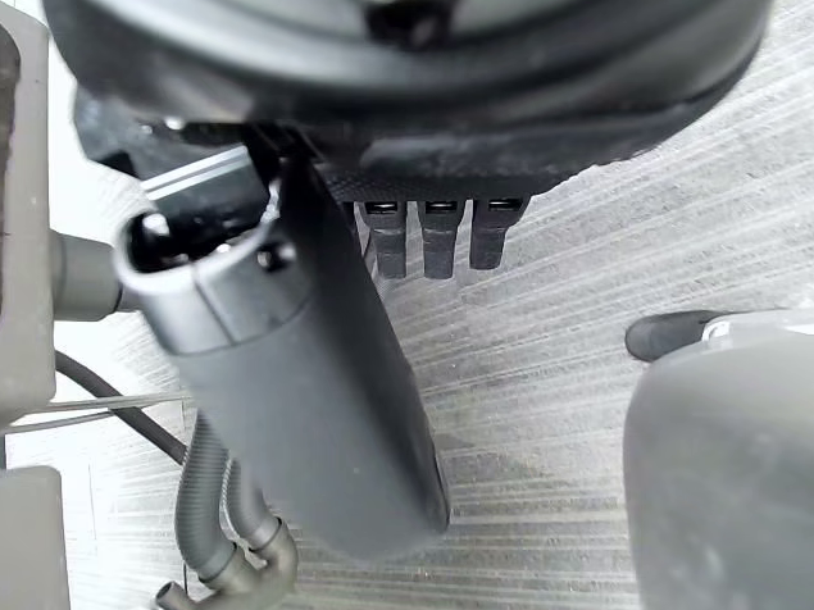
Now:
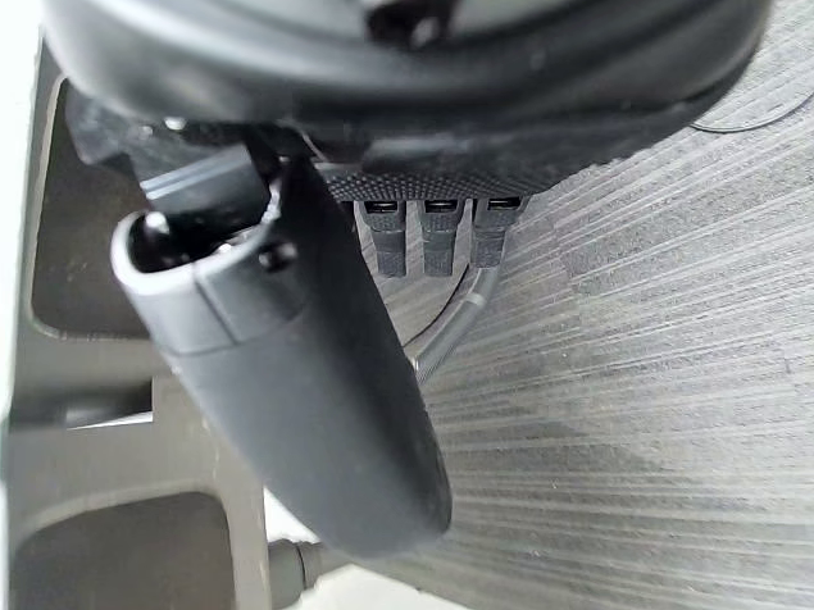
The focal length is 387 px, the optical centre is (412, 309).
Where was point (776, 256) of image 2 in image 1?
[635, 276]
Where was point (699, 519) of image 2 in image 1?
[575, 520]
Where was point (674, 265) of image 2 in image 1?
[552, 280]
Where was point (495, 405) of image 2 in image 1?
hidden
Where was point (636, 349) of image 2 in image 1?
[519, 359]
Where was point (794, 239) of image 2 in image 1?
[650, 260]
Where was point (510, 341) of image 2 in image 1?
hidden
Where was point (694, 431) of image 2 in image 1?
[569, 436]
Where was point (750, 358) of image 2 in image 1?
[615, 366]
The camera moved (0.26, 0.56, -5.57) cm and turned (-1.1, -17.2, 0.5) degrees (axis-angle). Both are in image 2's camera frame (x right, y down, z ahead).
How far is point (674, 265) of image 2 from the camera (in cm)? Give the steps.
Match in image 1: (552, 280)
Lens distortion: small
Corrected for the turn = (552, 280) rotated by (1.1, 17.2, -0.5) degrees = (705, 265)
Parallax in x = 705 - 674 = 31 px
Pixels from centre = 705 - 412 = 293 px
Depth = (focal length · move right - pixels from centre · move ahead) / parallax = (387 · 0.26 - 293 · (-5.57)) / 31 = (100.62 - (-1632.01)) / 31 = 1732.63 / 31 = 55.9 cm
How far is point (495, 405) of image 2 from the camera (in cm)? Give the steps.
Match in image 1: hidden, so can't triangulate
Depth by eye ≈ 81.6 cm
